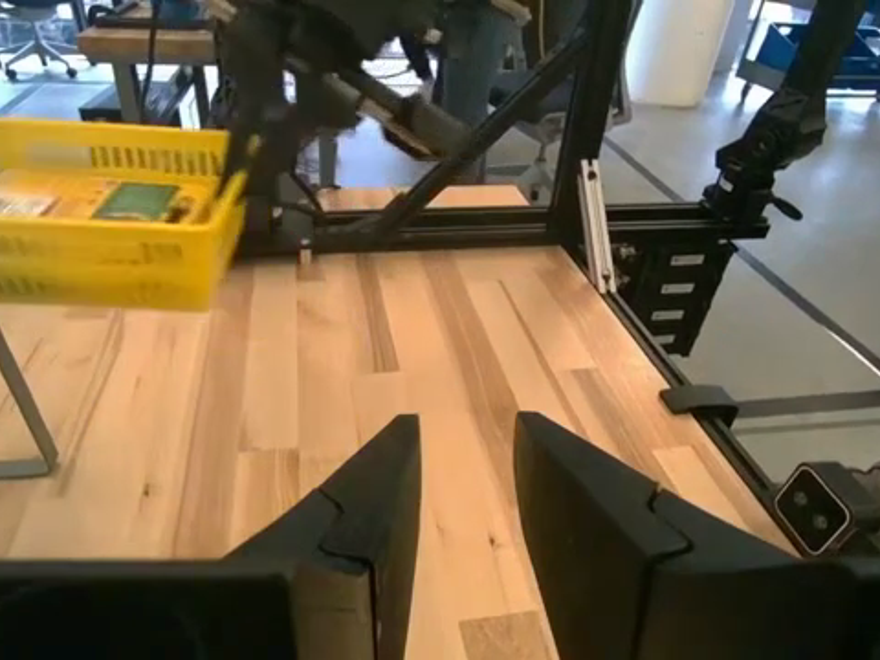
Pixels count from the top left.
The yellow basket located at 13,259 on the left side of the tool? yes
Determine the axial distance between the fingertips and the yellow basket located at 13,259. 16.0 centimetres
